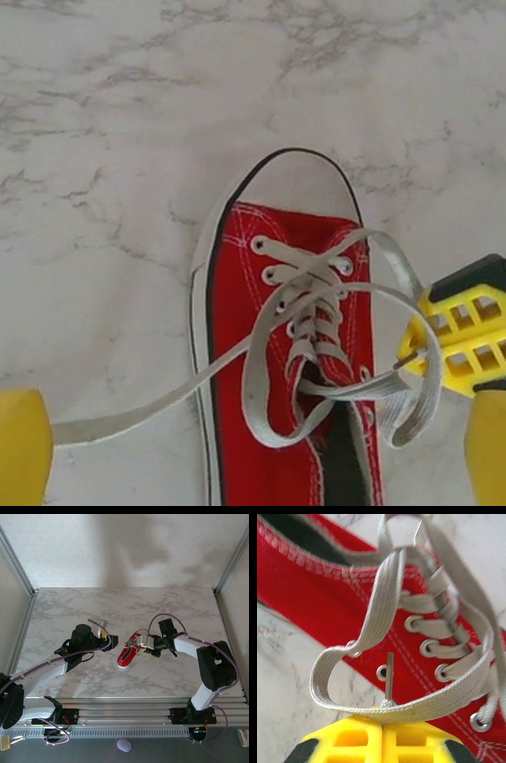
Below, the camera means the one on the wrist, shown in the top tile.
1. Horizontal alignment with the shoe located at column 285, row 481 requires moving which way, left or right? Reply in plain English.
Right, judging by the image.
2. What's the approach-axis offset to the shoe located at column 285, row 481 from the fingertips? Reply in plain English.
7.6 cm in the pointing direction.
